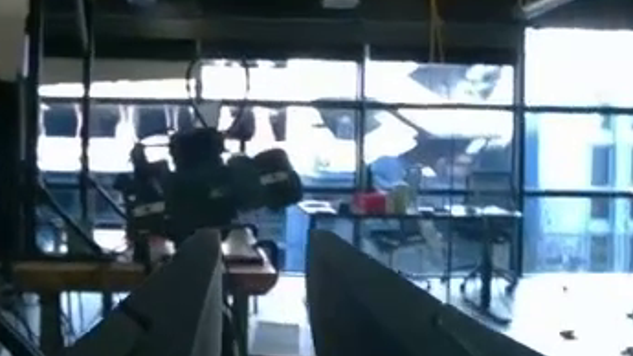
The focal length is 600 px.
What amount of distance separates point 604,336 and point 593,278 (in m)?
1.092

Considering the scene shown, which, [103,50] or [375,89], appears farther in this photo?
[375,89]

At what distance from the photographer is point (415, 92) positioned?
4.976m

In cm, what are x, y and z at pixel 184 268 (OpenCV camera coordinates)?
(-2.0, 1.3, 8.6)

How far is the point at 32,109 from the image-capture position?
2559mm

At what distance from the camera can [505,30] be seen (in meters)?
5.078

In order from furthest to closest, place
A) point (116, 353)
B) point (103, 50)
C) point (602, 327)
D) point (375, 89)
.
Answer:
point (375, 89) → point (103, 50) → point (602, 327) → point (116, 353)

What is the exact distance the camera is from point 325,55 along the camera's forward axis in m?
4.872

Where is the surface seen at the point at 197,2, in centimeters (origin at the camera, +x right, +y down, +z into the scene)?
(-96.6, -141.7, 469.5)

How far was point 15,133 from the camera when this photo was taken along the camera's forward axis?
2717 millimetres

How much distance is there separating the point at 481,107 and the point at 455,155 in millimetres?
436

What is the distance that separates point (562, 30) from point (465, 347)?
5564 mm

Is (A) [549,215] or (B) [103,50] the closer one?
(B) [103,50]

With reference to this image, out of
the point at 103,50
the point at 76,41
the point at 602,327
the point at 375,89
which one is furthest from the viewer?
the point at 375,89

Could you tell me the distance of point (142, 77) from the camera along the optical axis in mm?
4619

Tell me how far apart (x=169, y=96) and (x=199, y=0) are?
2.668 ft

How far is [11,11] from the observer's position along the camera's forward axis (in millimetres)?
3677

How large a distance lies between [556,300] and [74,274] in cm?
396.2

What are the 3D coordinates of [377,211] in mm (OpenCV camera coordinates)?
(447, 260, 4809)

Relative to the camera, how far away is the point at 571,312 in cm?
448.5

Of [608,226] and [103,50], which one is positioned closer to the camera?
[103,50]

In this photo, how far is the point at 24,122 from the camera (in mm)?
2545

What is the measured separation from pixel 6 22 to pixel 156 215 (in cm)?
377.5
